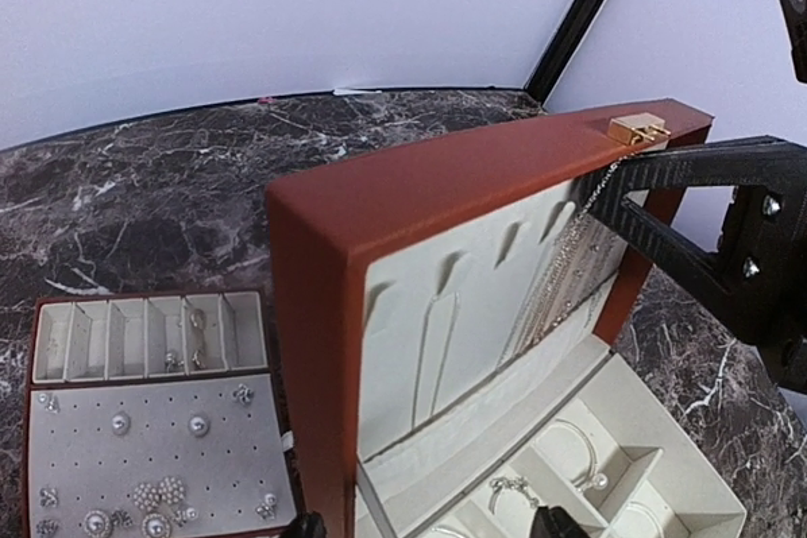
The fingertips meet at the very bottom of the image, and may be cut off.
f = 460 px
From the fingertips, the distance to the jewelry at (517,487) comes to 211 mm.
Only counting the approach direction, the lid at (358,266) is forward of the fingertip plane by 7 mm.
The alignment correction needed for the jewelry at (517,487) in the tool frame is 60 mm to the right and 146 mm down.
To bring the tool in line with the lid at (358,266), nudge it left.
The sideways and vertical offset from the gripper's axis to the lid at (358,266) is 12 mm to the left and 60 mm up.
